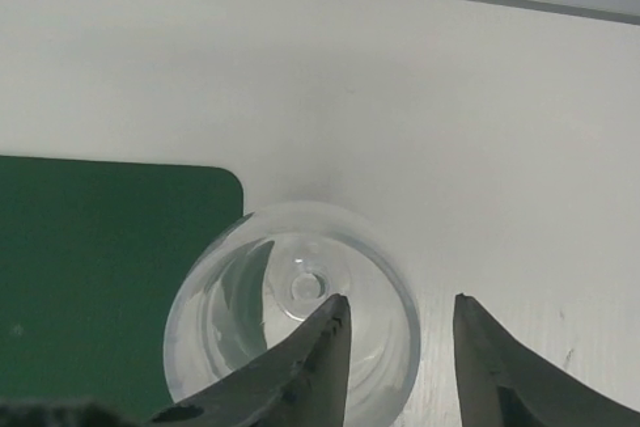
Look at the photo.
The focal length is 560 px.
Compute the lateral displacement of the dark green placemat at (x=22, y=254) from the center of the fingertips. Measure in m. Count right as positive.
-0.188
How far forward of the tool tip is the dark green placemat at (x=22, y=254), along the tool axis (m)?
0.090
